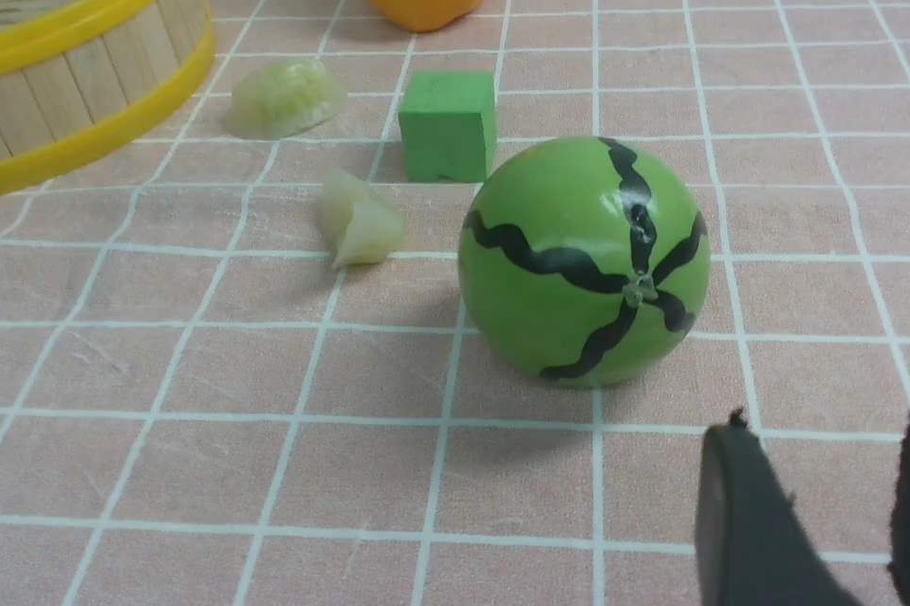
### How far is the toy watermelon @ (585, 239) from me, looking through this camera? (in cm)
About 23 cm from the camera.

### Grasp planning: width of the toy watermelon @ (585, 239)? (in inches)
Looks like 3 in.

